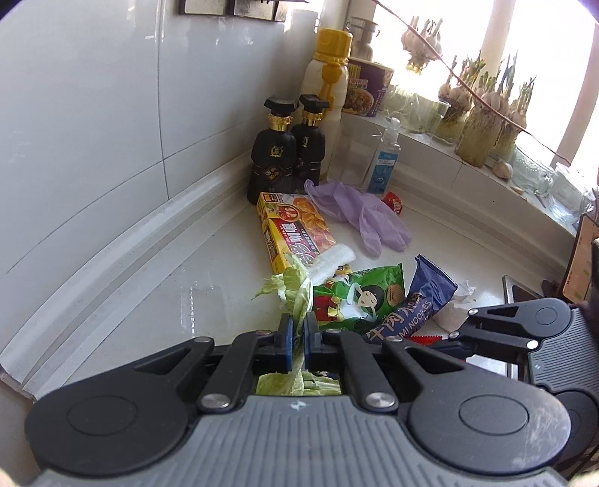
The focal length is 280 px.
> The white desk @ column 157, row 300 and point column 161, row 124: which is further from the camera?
The white desk @ column 157, row 300
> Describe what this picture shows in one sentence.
A black and grey robot gripper holds a pale green leafy vegetable over a white counter scattered with packets, a box, a purple glove and bottles, beside a windowsill with sprouting bulbs in glass containers.
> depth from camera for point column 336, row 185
About 411 mm
